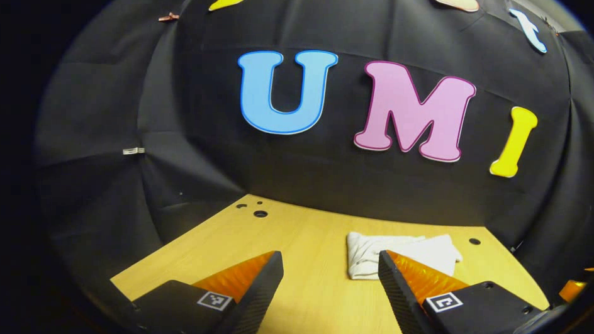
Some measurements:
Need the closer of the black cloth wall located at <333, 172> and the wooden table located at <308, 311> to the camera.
The wooden table

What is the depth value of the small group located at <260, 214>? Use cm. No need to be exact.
73 cm

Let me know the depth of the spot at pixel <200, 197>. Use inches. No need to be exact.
34 in

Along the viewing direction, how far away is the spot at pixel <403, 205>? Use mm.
629 mm

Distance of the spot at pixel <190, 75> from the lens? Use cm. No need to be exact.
66 cm

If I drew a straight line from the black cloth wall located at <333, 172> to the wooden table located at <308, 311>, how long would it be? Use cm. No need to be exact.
49 cm

